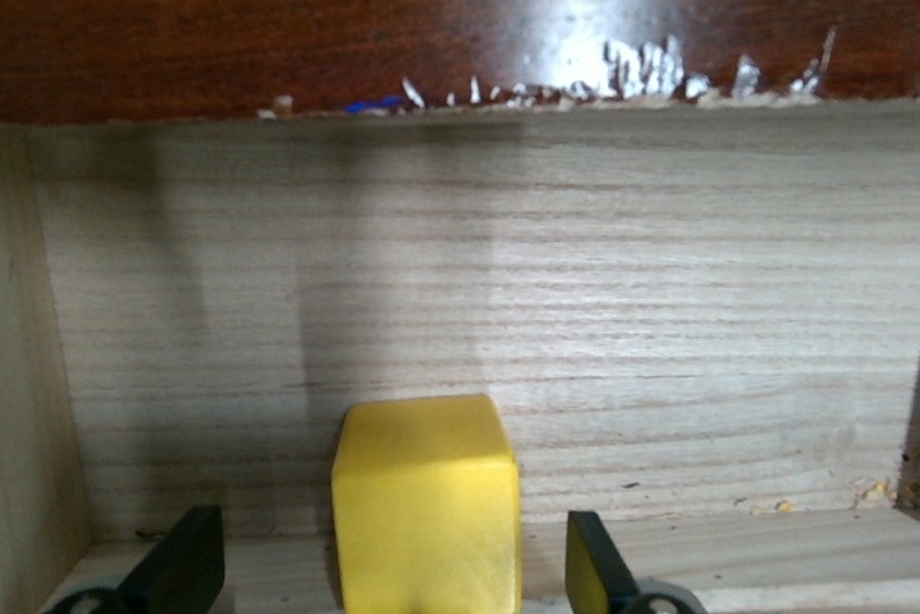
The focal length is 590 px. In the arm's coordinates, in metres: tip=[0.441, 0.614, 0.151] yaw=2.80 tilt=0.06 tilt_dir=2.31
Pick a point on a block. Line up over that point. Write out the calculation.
Block: pixel (428, 514)
Spot straight below the gripper: (400, 525)
Offset right in the picture ≈ 0.007 m
Offset up in the picture ≈ 0.008 m
Picture right, in the arm's axes = (cos(yaw), sin(yaw)) = (cos(2.80), sin(2.80)) = (-0.942, 0.335)
Picture up, in the arm's axes = (-sin(yaw), cos(yaw)) = (-0.335, -0.942)
Move = offset right × picture right + offset up × picture up = 0.007 × (-0.942, 0.335) + 0.008 × (-0.335, -0.942) = (-0.009, -0.005) m
New position = tip + move = (0.441, 0.614) + (-0.009, -0.005) = (0.432, 0.609) m
Distance to move = √((-0.009)² + (-0.005)²) = 0.010 m
Lined up before the move (within 0.02 m)? 0.010 < 0.02, so yes
